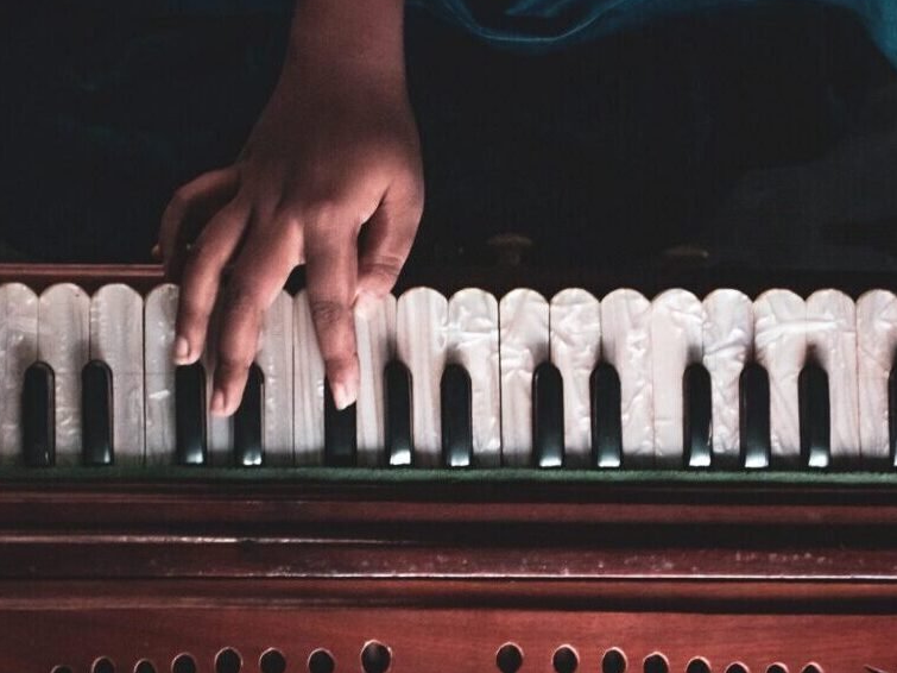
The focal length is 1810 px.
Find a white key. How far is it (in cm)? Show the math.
Position in the image: (65, 363)
Endpoints: (63, 284), (70, 463)
Size in pixels = sqrt((70 - 63)^2 + (463 - 284)^2) = 179 px
Actual size ≈ 7.3 cm
Distance = focal length * actual size / size in pixels = 1810 * 7.3 / 179 = 73.8 cm
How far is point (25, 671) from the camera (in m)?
0.726
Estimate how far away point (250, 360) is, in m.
0.720
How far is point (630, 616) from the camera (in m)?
0.733
